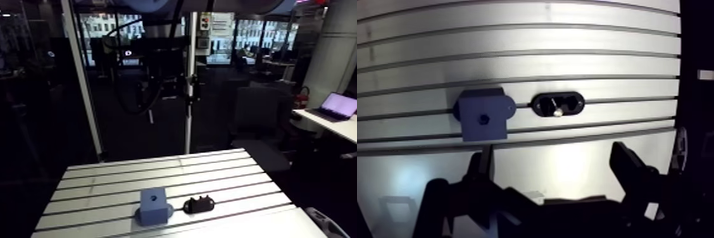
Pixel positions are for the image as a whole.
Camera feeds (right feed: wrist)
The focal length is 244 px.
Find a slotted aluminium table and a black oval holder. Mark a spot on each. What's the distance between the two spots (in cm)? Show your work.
Slotted aluminium table: pixel (496, 39), depth ≈ 42.1 cm
Black oval holder: pixel (558, 104), depth ≈ 43.6 cm
Offset in the image plane ≈ 16.3 cm
Depth offset = 43.6 − 42.1 = 1.5 cm
Total distance = √(offset in the image plane² + depth offset²) = √(16.3² + 1.5²) = 16.4 cm
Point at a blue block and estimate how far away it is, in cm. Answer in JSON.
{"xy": [482, 115], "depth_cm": 39.8}
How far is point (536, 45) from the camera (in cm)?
43.0
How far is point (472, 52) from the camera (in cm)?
42.6
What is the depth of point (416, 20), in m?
0.40
